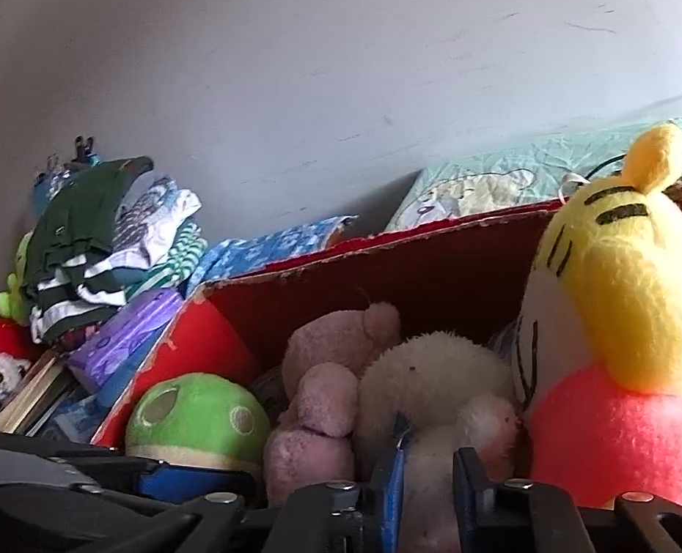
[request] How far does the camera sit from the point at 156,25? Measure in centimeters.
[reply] 73.4
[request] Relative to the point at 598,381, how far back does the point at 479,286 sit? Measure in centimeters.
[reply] 12.9
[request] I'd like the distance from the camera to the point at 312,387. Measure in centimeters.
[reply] 21.6
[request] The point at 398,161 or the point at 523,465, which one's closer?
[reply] point at 523,465
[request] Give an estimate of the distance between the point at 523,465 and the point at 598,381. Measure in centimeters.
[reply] 3.7
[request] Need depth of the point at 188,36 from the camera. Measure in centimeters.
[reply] 73.0
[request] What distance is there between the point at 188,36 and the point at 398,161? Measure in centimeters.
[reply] 36.4
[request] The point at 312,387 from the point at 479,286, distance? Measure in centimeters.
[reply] 10.5
